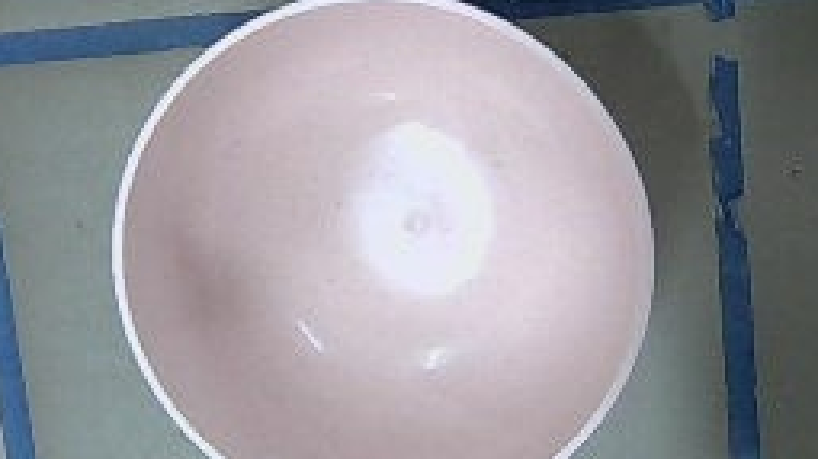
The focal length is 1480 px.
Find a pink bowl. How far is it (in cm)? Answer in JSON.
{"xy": [389, 239], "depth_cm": 46.7}
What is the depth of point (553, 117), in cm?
42.8
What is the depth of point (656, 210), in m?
0.470
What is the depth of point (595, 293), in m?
0.439
